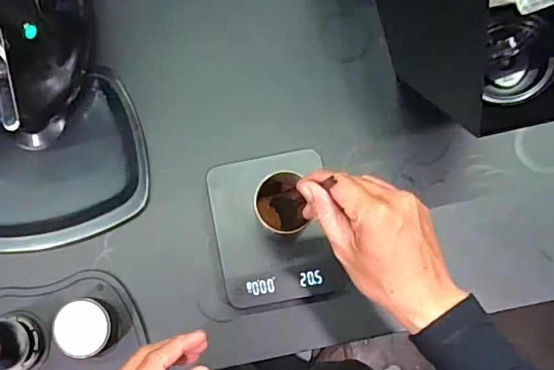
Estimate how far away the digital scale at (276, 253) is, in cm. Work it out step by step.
Edge pixels: (261, 157), (289, 303)
Real size ≈ 16.4 cm
Size in the image = sqrt((289 - 261)^2 + (303 - 157)^2) = 149 px
Focal length ≈ 510 px
Distance from the camera = focal length * real size / size in the image = 510 * 16.4 / 149 = 56.1 cm
